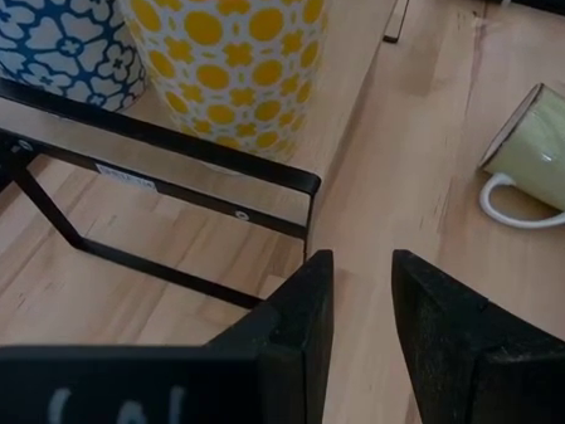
Input: Moving the blue-patterned mug at (40, 16) and the handle at (501, 179) only sideways so that one eclipses the other as seen from the camera, which gets eclipsed, the blue-patterned mug at (40, 16) or the handle at (501, 179)?
1) the blue-patterned mug
2) the handle
Output: 2) the handle
Input: If the photo were flipped upside down, which of the blue-patterned mug at (40, 16) or the handle at (501, 179) would end up nearer the top edge?
1) the blue-patterned mug
2) the handle
Output: 2) the handle
Input: If the robot clears objects from left to right in the image, which does it pick first, the handle at (501, 179) or the blue-patterned mug at (40, 16)?
1) the blue-patterned mug
2) the handle
Output: 1) the blue-patterned mug
Input: Does the blue-patterned mug at (40, 16) fail to be farther from the lens than the handle at (501, 179)?
1) no
2) yes
Output: 2) yes
Input: Sweeping a ruler's edge top-to-bottom across the picture, which object does it meet first, the handle at (501, 179) or the blue-patterned mug at (40, 16)?
1) the handle
2) the blue-patterned mug
Output: 2) the blue-patterned mug
Input: If I draw an arrow from the blue-patterned mug at (40, 16) to the gripper, does it point left or right?
1) right
2) left
Output: 1) right
